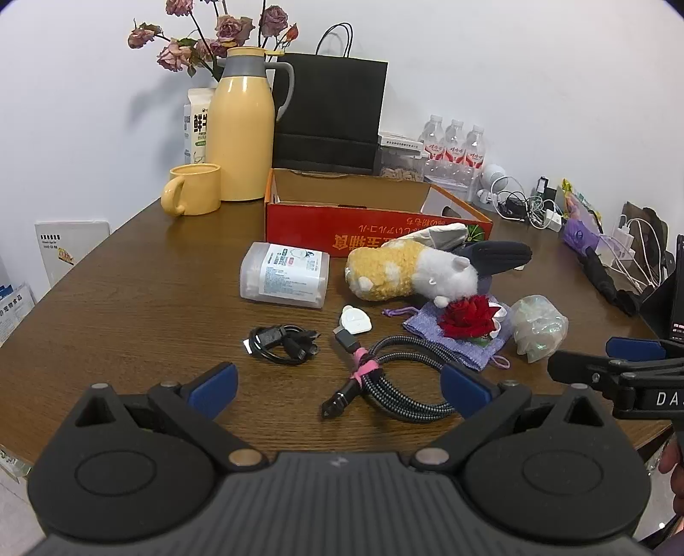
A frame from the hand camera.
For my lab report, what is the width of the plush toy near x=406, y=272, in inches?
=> 2.3 in
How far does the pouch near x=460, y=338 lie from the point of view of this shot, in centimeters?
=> 28.4 cm
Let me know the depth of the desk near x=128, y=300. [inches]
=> 11.2 in
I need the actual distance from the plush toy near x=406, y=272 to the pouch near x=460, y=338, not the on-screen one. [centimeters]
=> 8.4 cm
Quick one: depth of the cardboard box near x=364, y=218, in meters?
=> 0.392 m
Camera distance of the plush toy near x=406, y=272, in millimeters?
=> 314 mm
